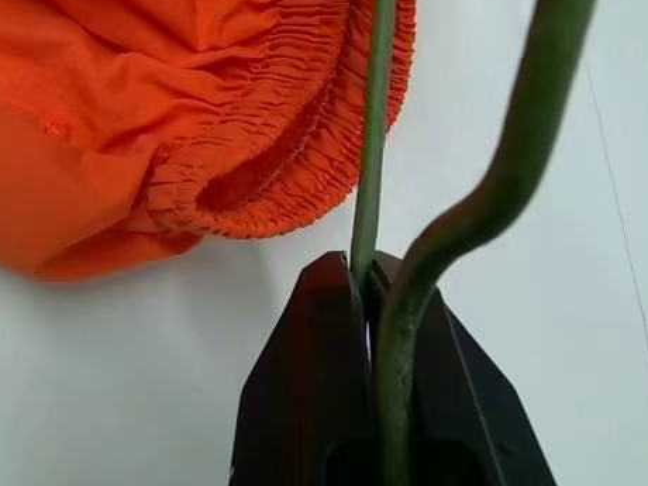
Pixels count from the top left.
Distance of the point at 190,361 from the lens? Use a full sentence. The distance between the lens and the point at 190,361 is 15.4 centimetres.
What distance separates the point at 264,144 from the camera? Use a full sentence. The point at 264,144 appears at a camera distance of 12.6 centimetres.
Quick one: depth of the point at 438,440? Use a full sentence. The camera is separated from the point at 438,440 by 5.9 centimetres.
